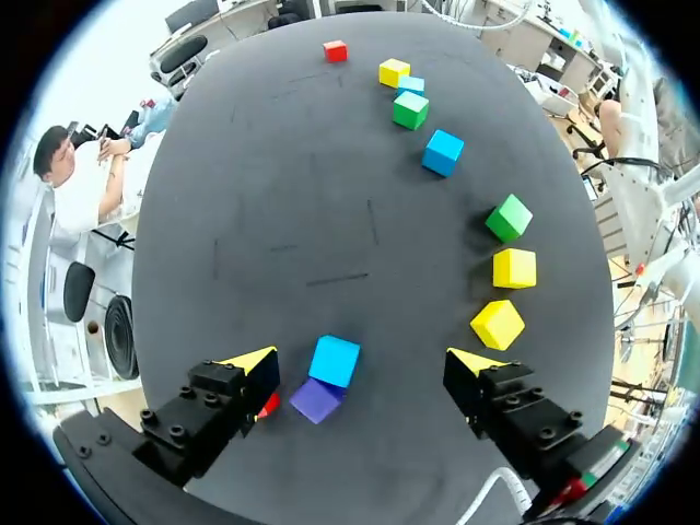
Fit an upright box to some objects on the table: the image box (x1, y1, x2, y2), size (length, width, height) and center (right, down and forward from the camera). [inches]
1. yellow cube: [470, 300, 525, 350], [1.3, 1.3, 1.2], [4.8, 2.0, 6.3] in
2. yellow cube: [493, 248, 537, 289], [1.3, 1.2, 1.2], [5.6, 0.3, 6.6] in
3. green cube: [486, 195, 533, 243], [1.3, 1.3, 1.2], [5.7, -1.6, 6.9] in

